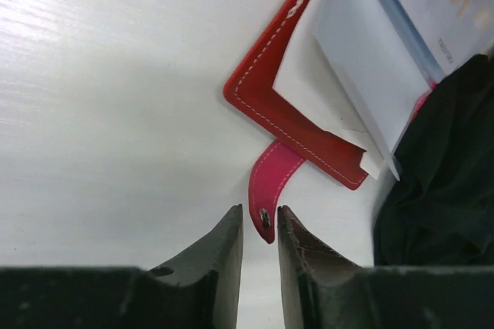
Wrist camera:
- Determine whether the red card holder near column 334, row 154 must be displaced right or left in the image frame to align with the gripper.
= left
- Which way — left or right — should the gripper slide to avoid the black cloth near column 484, row 185?
= left
- Would a 73 mm advance of the gripper push its fingertips past the spot where they're even with the black cloth near column 484, row 185? True or false?
= True.
